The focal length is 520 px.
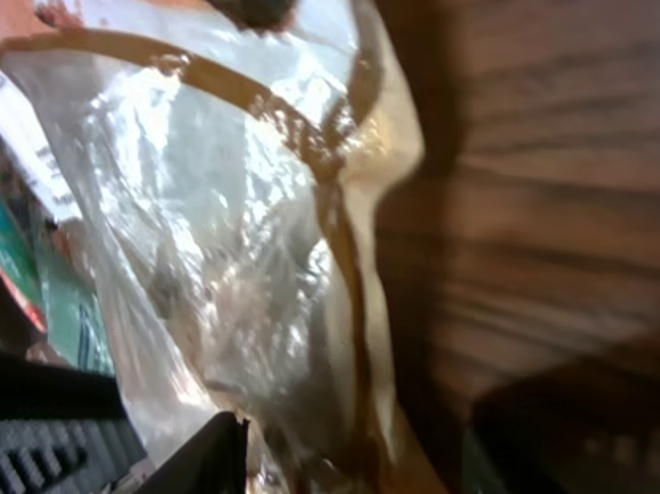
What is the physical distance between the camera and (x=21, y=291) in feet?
0.85

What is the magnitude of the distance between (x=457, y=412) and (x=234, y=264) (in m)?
0.05

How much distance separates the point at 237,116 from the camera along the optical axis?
8.8 cm

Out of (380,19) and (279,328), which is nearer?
(380,19)

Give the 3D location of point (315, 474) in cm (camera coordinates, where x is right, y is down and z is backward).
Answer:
(-0.3, 4.4, -10.0)

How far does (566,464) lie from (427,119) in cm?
5.9

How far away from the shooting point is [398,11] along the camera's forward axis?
68 mm

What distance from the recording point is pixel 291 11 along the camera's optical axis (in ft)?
0.24

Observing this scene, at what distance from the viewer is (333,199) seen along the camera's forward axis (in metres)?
0.08

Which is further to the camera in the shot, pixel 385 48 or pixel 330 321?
pixel 330 321

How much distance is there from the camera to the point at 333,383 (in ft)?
0.31

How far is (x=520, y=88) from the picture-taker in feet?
0.20

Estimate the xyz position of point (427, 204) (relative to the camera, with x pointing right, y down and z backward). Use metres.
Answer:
(0.015, -0.007, -0.079)

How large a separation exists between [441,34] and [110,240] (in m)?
0.09

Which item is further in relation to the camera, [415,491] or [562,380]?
[415,491]

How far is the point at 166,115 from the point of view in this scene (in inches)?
3.89

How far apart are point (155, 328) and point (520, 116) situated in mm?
91

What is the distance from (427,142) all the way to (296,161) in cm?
2.1

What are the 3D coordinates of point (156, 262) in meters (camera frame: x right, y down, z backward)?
(-0.037, 0.003, -0.112)

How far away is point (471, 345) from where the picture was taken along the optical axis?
0.09m

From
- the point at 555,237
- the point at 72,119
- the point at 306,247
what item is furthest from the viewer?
the point at 72,119

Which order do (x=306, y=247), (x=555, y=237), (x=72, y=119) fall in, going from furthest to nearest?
(x=72, y=119) → (x=306, y=247) → (x=555, y=237)

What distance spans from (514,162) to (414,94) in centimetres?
1.7
